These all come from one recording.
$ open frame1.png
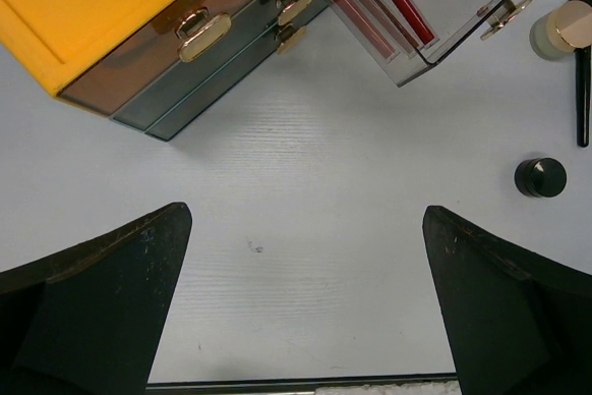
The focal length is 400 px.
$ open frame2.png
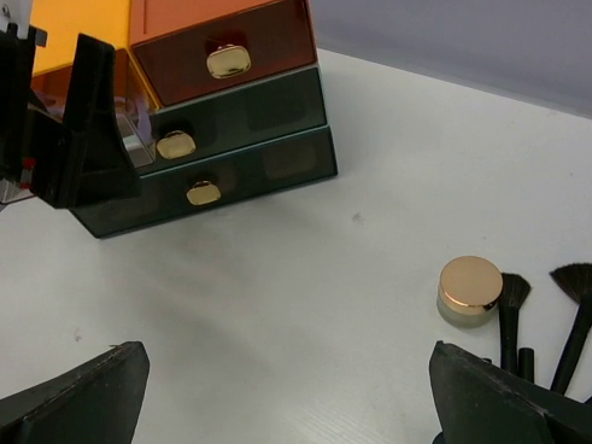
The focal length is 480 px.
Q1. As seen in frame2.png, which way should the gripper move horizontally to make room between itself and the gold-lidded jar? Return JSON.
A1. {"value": "left"}

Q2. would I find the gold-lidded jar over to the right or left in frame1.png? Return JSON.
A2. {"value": "right"}

